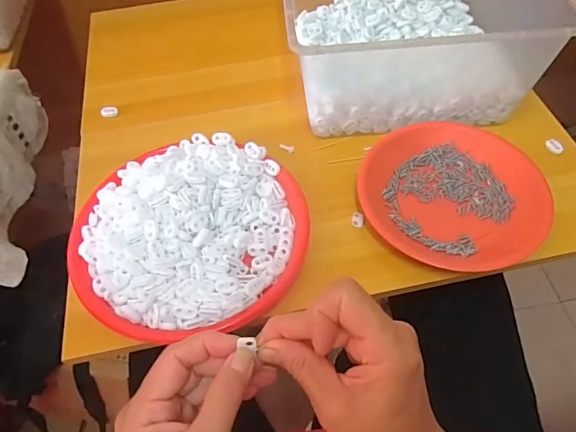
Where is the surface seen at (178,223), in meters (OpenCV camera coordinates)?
(-0.111, 0.007, 0.449)

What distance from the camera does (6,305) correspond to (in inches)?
26.55

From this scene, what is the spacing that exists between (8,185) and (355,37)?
498mm

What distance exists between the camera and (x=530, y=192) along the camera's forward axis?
18.74 inches

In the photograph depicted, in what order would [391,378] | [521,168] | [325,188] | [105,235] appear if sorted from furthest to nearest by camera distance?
[325,188] → [521,168] → [105,235] → [391,378]

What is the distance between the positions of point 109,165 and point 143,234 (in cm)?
16.5

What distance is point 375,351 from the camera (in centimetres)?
23.3

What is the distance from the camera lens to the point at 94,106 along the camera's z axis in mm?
581

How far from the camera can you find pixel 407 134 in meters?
0.516

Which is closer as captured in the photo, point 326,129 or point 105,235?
point 105,235

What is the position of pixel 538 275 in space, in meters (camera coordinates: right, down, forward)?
(0.539, 0.127, 0.954)

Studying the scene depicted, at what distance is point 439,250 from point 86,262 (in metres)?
0.351

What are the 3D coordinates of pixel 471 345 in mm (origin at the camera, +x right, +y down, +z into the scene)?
(192, 135, 464)

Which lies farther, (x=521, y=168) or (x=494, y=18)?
(x=494, y=18)

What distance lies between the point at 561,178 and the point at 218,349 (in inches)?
18.10

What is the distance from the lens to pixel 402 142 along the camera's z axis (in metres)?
0.514

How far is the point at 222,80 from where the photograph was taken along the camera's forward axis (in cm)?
64.4

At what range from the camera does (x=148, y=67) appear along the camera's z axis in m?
0.621

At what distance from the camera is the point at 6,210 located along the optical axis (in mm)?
573

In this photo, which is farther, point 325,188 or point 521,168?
point 325,188

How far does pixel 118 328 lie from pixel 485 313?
377mm

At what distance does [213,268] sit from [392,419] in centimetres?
24.2

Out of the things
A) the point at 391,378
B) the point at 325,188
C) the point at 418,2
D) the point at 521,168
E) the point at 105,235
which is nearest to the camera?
the point at 391,378
